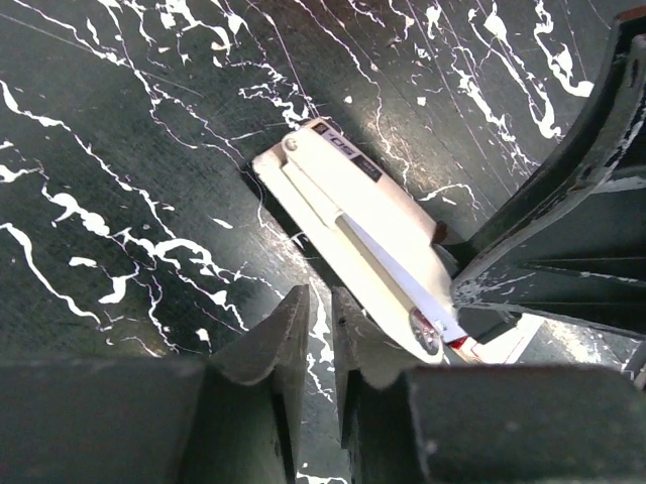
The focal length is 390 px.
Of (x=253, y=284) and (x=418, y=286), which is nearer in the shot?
(x=418, y=286)

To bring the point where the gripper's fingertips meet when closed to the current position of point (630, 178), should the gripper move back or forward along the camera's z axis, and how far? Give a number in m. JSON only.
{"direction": "back", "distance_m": 0.029}

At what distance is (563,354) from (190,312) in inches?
10.18

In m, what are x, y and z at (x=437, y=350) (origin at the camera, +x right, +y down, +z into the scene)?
(0.063, 0.058, 0.219)

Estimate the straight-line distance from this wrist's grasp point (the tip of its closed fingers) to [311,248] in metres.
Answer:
0.077

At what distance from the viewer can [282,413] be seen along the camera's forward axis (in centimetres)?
6.7

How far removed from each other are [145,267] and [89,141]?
0.220 feet

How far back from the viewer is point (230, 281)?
21.1 cm

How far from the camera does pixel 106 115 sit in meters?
0.193

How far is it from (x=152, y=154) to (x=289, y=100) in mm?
79

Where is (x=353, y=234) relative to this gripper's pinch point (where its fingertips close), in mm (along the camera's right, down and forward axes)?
(17, -25, 54)

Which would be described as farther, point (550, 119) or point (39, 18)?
point (550, 119)

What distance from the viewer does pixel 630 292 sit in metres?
0.146

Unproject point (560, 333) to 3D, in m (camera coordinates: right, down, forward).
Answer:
(0.170, 0.063, 0.280)

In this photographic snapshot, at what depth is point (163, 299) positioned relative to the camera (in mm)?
201

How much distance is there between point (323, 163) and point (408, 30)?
4.77 inches

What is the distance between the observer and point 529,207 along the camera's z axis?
17.2 centimetres

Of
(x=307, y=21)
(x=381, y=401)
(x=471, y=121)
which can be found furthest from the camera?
(x=471, y=121)

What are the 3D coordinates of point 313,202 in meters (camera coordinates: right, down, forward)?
(-0.005, -0.022, 0.197)

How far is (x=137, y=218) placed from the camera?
197 mm

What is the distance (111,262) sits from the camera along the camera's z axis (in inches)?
7.62

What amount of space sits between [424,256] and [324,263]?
2.47 inches

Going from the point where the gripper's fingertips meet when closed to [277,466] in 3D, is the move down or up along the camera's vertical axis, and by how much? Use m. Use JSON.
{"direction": "down", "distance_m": 0.021}

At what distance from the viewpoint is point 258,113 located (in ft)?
0.705

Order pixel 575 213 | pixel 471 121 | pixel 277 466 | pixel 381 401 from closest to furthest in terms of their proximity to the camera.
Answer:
pixel 381 401 < pixel 277 466 < pixel 575 213 < pixel 471 121

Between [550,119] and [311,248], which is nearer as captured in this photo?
[311,248]

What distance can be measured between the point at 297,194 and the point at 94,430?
0.570ft
